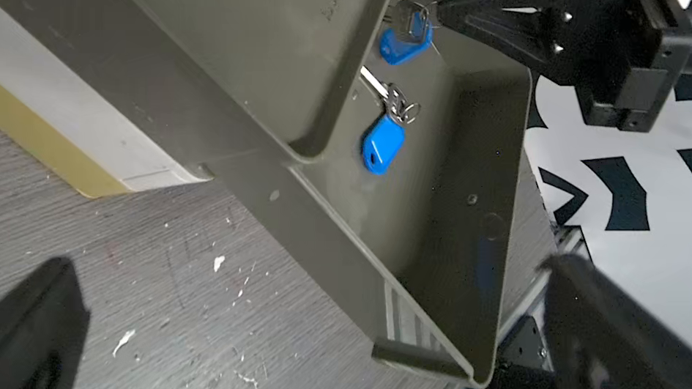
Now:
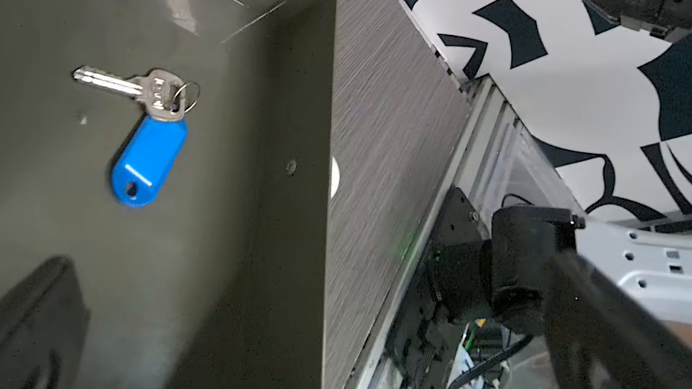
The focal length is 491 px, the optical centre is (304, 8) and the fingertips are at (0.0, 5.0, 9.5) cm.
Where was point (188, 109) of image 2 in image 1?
[408, 122]
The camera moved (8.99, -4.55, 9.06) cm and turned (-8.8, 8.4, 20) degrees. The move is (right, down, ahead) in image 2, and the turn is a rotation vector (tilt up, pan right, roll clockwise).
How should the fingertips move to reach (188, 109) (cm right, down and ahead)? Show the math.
Match in image 1: (408, 122)
Lens distortion: small
With the camera's turn undone = (408, 122) rotated by (8.8, -8.4, -20) degrees = (353, 16)
Parallax in x = 353 - 188 = 165 px
Pixels from centre = 353 - 304 = 49 px
Depth = (focal length * move right - pixels from centre * move ahead) / parallax = (491 * 8.99 - 49 * 9.06) / 165 = (4414.09 - 443.94) / 165 = 3970.15 / 165 = 24.1 cm
Right of the camera ≈ -5.7 cm
Down from the camera ≈ 4.7 cm
Offset = (right, down, depth) - fingertips = (-5.7, 4.7, 24.1) - (0.0, 5.0, 9.5) = (-5.7, -0.3, 14.6) cm
Between the fingers? no
